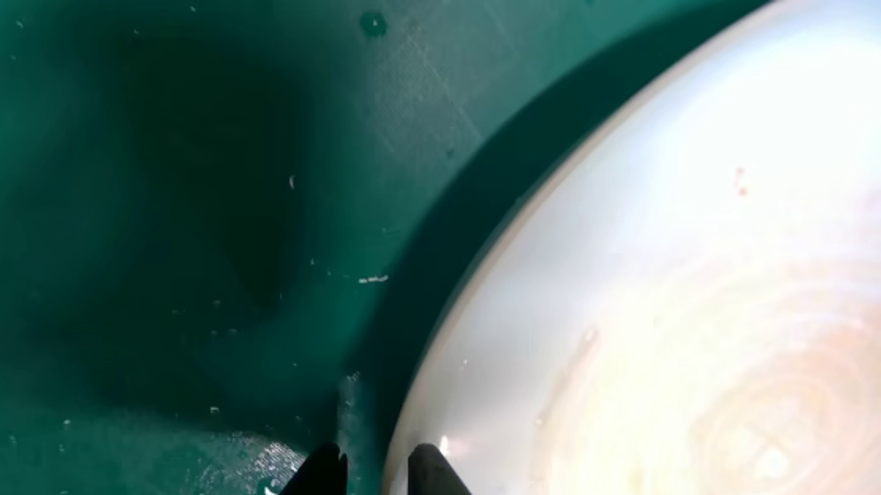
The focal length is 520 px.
Input: How far left or right of the fingertips is the white plate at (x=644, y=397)? A rough figure will do.
Output: That's 0.06 metres to the right.
